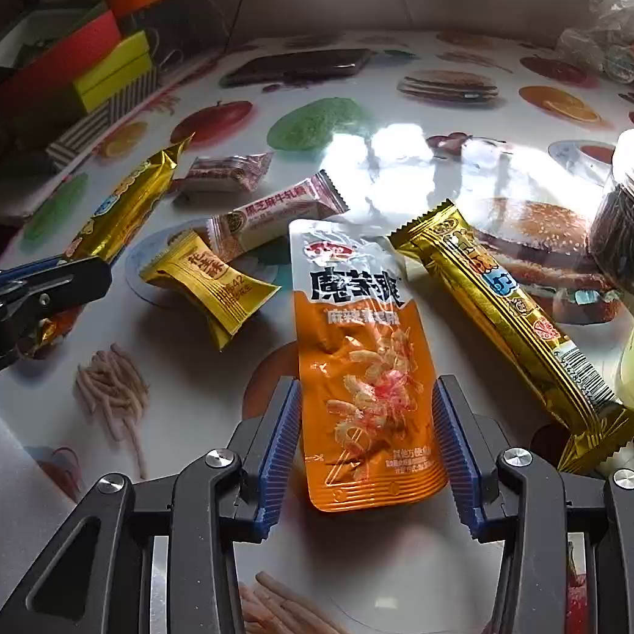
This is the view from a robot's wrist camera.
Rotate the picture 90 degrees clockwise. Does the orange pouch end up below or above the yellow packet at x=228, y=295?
below
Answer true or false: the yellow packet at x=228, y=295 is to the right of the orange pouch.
false
